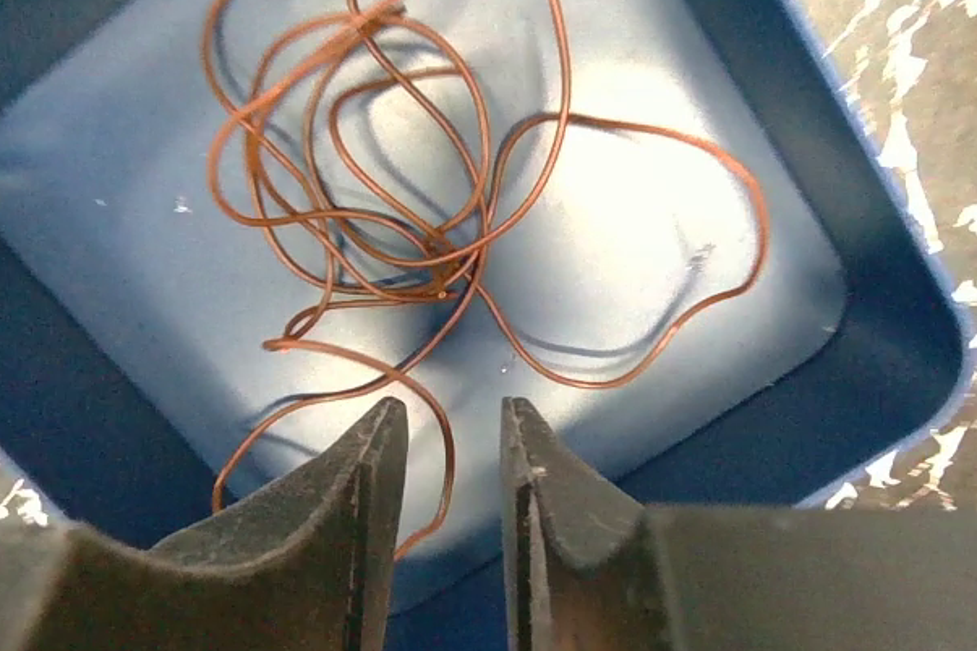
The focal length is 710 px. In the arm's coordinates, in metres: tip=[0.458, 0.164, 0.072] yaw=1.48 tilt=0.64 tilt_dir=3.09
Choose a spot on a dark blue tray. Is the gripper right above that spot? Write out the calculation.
Dark blue tray: at (10, 221)
Where the gripper would land: (461, 349)
Offset right in the picture ≈ -0.123 m
Offset up in the picture ≈ 0.037 m
Picture right, in the arm's axes = (cos(yaw), sin(yaw)) = (cos(1.48), sin(1.48)) = (0.091, 0.996)
Picture up, in the arm's axes = (-sin(yaw), cos(yaw)) = (-0.996, 0.091)
Move = offset right · picture right + offset up · picture up = -0.123 · (0.091, 0.996) + 0.037 · (-0.996, 0.091) = (-0.048, -0.119) m
New position = tip + move = (0.458, 0.164) + (-0.048, -0.119) = (0.410, 0.045) m
Length of the move = √((-0.048)² + (-0.119)²) = 0.128 m
Lined up (within 0.02 m)? 0.128 ≥ 0.02, so no
